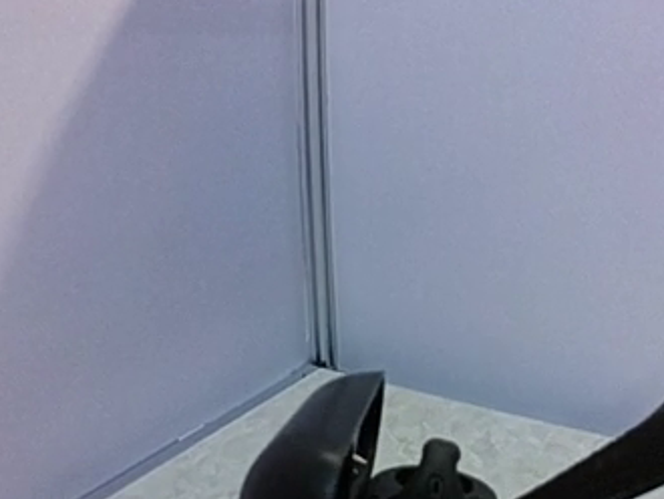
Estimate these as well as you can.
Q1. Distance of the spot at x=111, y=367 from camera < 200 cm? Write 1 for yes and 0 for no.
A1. 1

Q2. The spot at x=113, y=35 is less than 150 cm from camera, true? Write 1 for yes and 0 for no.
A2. 1

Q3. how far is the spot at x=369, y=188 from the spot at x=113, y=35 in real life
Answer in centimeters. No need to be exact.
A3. 41 cm

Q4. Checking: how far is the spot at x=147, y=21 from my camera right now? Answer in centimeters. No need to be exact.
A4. 72 cm

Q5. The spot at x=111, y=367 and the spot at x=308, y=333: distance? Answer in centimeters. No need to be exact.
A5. 37 cm

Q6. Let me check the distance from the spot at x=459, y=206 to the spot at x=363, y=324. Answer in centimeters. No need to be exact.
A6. 25 cm

